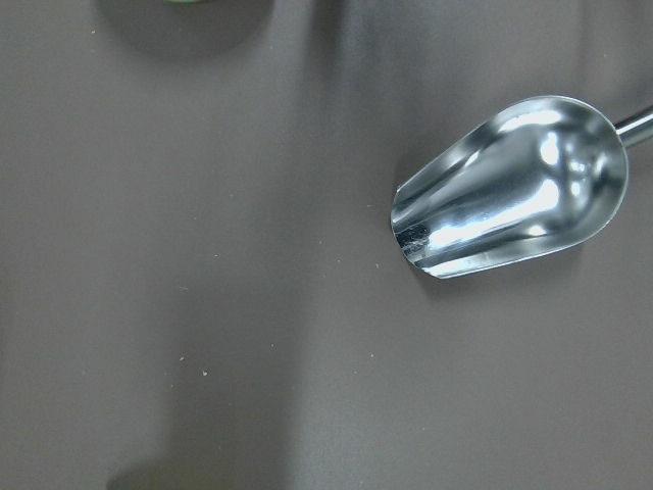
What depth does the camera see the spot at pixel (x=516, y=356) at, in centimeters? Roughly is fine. 33cm
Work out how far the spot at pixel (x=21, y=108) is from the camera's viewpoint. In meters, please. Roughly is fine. 0.34m
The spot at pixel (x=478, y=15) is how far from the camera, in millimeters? 340mm
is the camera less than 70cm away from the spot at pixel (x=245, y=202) yes
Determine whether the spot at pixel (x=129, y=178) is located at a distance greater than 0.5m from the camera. no
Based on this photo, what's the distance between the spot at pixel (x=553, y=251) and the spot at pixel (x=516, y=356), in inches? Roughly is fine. 3in
